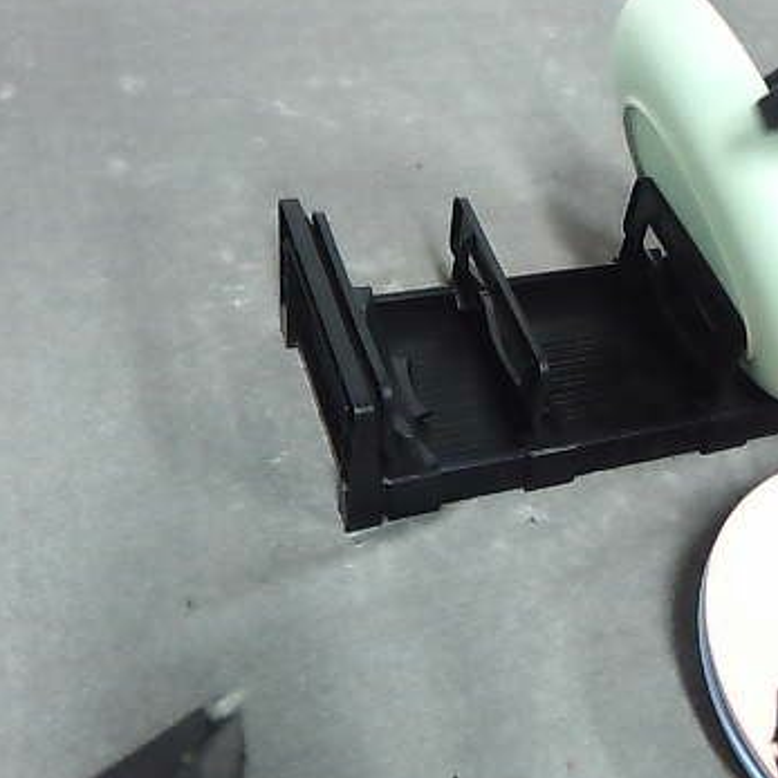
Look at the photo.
[request] Say left or right: where is the gripper relative to the green plate at pixel (732, 187) in the picture?
[reply] left
[request] As the image shows it, is the rack at pixel (519, 366) left or right of the green plate at pixel (732, 187)?
[reply] left
[request] with the rack at pixel (519, 366) as reference, is the green plate at pixel (732, 187) up or down in the image
[reply] up
[request] Would the gripper's fingertips pass the green plate at pixel (732, 187) on a forward move of 500 millimetres? Answer yes or no.
[reply] yes
